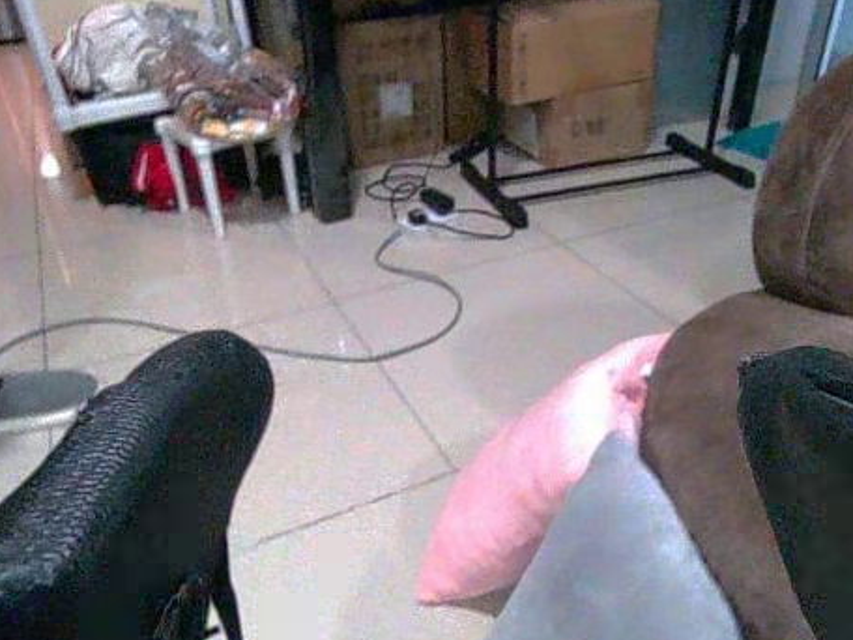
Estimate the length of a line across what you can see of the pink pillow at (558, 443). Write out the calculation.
Physical size ≈ 44.0 cm
Endpoints: (425, 601), (650, 336)
Apparent size = √((650 - 425)² + (601 - 336)²) = 348 px
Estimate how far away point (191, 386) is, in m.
0.083
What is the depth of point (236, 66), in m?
1.720
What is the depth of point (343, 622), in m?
0.960
